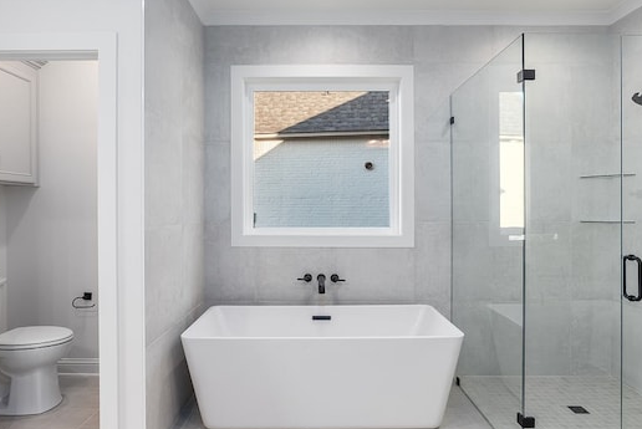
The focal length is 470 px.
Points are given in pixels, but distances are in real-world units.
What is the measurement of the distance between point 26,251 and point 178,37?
2022 mm

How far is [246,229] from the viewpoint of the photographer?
3.43 meters

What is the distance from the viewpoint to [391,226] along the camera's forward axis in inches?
137

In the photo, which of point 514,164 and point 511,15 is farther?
point 511,15

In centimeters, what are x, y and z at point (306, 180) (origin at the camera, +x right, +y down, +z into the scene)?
(-11, -25, 352)

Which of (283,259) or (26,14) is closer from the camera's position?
(26,14)

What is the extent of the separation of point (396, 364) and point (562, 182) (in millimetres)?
1251

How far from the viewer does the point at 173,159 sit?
8.61 feet

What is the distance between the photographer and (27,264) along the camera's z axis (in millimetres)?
3483

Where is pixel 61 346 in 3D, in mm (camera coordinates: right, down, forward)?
(-1605, 816, 2922)

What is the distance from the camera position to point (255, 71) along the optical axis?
3341mm

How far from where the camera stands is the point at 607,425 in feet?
7.71

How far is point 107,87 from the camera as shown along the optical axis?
2.18 metres

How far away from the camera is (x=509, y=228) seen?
7.99ft

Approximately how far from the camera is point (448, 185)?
3356 millimetres

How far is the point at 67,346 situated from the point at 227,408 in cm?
122

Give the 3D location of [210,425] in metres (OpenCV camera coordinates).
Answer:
(-0.60, 1.15, 2.57)

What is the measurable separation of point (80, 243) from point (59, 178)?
50 cm

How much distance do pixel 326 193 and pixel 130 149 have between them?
1.62 metres

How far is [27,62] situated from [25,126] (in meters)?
0.45

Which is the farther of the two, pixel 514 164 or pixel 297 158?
pixel 297 158
